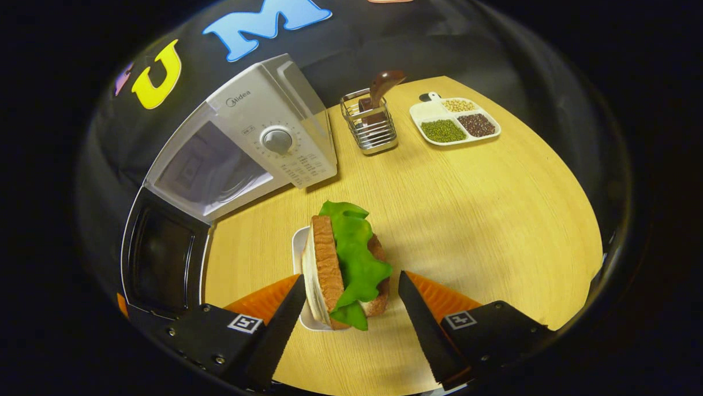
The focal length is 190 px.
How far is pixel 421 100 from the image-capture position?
0.364 metres

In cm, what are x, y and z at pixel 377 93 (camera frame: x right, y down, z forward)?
(3.0, -13.9, 18.5)

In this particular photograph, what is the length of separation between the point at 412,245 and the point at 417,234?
0.017 metres

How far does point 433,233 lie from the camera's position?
21.6cm

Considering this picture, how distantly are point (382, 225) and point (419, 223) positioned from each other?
5.1cm

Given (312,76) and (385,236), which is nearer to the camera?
(385,236)

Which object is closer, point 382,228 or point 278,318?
point 278,318

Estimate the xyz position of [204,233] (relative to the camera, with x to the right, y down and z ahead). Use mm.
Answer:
(-414, 112, 390)

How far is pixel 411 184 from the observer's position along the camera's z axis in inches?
10.57

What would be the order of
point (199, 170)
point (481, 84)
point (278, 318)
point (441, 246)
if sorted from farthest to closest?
point (481, 84)
point (199, 170)
point (441, 246)
point (278, 318)

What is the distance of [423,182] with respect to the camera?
0.261m

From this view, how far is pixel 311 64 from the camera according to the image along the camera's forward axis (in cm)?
38.9

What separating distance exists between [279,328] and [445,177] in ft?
0.914

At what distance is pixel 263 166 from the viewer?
0.300 m

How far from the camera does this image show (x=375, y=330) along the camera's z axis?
172 millimetres

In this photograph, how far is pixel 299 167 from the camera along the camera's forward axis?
0.284 metres

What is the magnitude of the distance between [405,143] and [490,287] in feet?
0.963

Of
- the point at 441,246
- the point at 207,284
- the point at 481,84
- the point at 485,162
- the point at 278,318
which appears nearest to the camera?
the point at 278,318

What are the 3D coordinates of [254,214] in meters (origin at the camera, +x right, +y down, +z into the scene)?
(-0.224, 0.042, 0.383)

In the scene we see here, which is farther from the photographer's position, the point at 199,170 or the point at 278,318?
the point at 199,170

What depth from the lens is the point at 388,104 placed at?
40.1cm

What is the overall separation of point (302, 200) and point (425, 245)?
23.4cm
